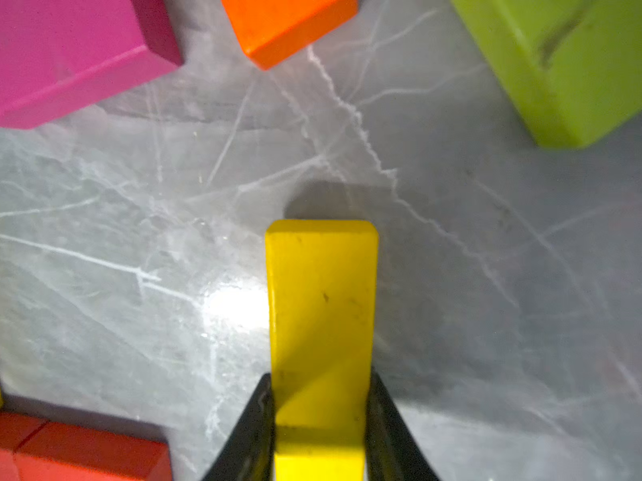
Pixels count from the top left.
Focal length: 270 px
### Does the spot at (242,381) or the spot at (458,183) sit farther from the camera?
spot at (242,381)

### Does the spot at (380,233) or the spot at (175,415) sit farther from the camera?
spot at (175,415)

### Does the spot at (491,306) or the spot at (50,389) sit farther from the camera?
spot at (50,389)

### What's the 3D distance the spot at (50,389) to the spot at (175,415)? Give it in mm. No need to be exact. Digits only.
62

